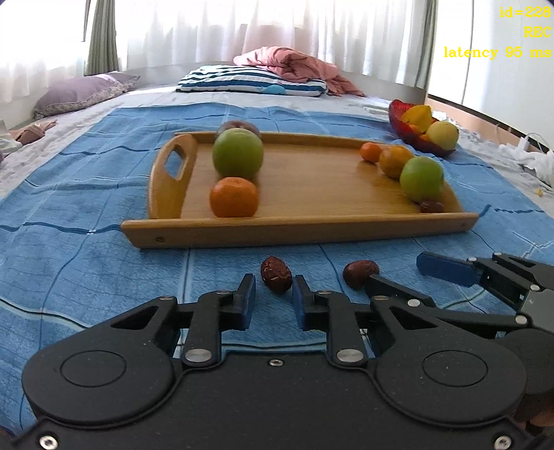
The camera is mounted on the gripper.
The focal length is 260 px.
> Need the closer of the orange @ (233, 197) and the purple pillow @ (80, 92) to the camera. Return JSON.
{"value": "orange"}
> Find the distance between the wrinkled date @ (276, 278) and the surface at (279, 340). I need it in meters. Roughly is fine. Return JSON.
{"value_m": 0.04}
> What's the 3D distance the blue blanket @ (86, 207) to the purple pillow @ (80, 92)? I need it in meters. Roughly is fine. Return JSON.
{"value_m": 1.10}
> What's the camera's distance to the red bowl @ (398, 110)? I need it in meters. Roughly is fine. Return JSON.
{"value_m": 0.61}
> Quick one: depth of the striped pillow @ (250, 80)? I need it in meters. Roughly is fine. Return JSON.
{"value_m": 1.05}
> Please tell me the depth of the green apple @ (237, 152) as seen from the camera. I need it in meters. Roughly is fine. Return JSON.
{"value_m": 0.27}
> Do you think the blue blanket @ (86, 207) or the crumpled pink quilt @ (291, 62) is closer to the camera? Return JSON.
{"value": "blue blanket"}
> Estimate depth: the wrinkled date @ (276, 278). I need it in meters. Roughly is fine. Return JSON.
{"value_m": 0.16}
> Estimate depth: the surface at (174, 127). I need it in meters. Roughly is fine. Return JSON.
{"value_m": 0.44}
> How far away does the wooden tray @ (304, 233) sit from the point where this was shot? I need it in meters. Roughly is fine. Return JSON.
{"value_m": 0.21}
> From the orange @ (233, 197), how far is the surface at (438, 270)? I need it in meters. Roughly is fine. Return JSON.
{"value_m": 0.18}
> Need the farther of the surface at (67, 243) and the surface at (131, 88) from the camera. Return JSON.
{"value": "surface at (131, 88)"}
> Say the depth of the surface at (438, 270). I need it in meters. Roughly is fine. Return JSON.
{"value_m": 0.17}
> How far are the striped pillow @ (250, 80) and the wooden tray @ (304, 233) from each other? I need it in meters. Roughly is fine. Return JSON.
{"value_m": 1.06}
